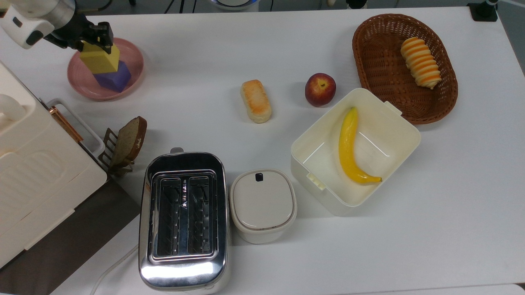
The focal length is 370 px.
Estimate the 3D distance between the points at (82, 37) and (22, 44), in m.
0.128
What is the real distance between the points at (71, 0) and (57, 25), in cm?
5.2
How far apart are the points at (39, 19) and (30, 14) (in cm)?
1.8
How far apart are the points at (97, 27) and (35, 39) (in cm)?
12.9
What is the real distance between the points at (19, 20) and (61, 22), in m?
0.066
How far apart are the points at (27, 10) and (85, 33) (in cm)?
14.8
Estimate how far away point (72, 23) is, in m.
0.687
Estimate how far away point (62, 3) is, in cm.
63.4
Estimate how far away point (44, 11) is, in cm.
61.4
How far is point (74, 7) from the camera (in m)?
0.685
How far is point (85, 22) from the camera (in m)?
0.722
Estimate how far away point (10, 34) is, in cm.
63.9
